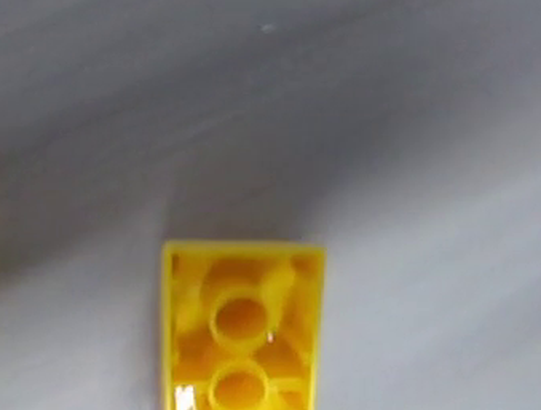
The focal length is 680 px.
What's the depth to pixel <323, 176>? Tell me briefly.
15.1 centimeters from the camera.
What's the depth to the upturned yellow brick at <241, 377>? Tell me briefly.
13.2 centimeters from the camera.
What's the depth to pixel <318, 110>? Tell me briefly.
14.8 centimeters from the camera.
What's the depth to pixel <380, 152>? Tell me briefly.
15.3 centimeters from the camera.
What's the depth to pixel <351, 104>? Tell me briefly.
15.0 centimeters from the camera.
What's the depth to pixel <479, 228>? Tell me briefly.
16.3 centimeters from the camera.
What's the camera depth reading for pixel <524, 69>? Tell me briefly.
Estimated at 15.9 centimeters.
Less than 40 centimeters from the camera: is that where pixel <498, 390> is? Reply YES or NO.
YES
